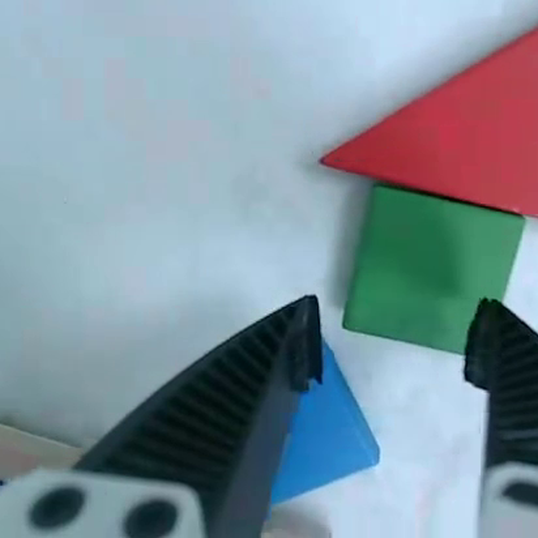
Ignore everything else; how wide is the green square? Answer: 0.038 meters
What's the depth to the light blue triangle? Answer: 0.156 meters
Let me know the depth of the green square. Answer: 0.149 meters
